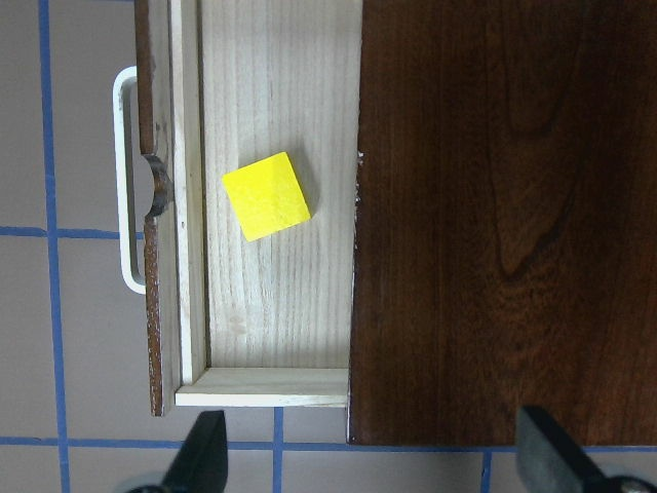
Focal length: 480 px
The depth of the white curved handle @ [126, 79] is 13 in.
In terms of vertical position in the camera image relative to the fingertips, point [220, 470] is further down.
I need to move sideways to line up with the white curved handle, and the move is 6 in to the left.
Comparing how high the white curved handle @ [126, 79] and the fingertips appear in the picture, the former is higher.
